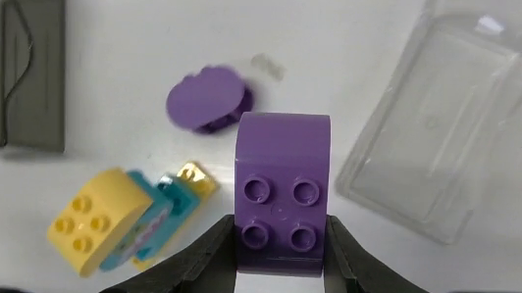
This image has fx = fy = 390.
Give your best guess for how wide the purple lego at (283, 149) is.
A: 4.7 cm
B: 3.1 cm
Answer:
B
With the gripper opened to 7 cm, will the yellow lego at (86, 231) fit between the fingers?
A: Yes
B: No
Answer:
A
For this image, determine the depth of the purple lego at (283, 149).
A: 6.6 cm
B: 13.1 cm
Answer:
B
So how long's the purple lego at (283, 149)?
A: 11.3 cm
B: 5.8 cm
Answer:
B
